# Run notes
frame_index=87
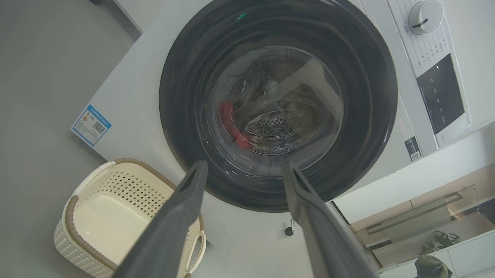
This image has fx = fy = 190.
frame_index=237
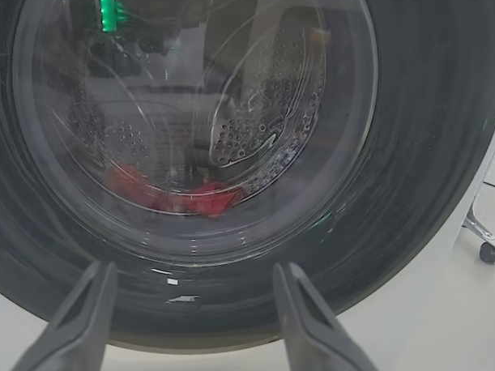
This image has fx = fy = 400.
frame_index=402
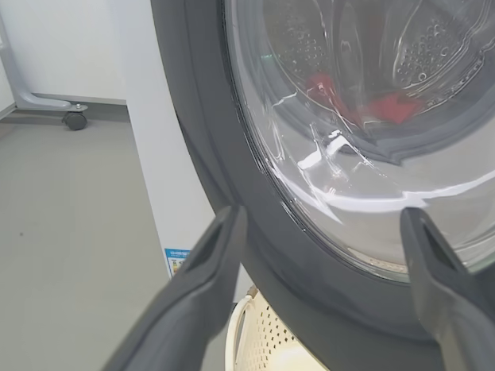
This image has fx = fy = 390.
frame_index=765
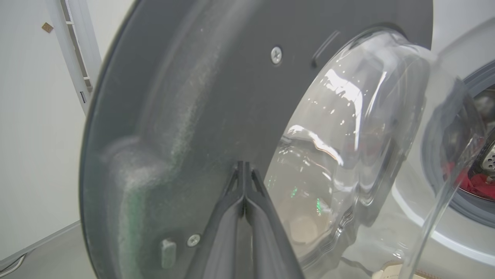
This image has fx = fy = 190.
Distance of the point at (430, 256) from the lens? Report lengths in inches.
14.7in
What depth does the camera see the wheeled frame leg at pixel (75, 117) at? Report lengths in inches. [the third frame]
41.6in
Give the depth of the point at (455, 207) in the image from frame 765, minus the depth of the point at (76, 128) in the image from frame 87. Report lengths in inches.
-3.1in
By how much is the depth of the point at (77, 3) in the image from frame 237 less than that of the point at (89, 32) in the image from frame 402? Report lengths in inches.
26.0in
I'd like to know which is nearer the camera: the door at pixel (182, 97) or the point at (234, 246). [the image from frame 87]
the door at pixel (182, 97)
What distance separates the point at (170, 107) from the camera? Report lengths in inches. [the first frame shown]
13.8in
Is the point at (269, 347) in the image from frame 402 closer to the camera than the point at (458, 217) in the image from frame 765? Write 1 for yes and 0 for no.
0
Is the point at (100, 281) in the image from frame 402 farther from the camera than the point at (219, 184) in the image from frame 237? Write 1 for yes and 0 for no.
1
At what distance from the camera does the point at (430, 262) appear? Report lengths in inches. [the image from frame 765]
14.7in
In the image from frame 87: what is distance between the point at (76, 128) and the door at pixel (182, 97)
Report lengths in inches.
10.7in
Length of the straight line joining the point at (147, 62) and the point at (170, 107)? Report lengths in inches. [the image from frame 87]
3.5in
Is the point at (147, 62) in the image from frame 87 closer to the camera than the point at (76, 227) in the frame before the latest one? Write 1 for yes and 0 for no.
1
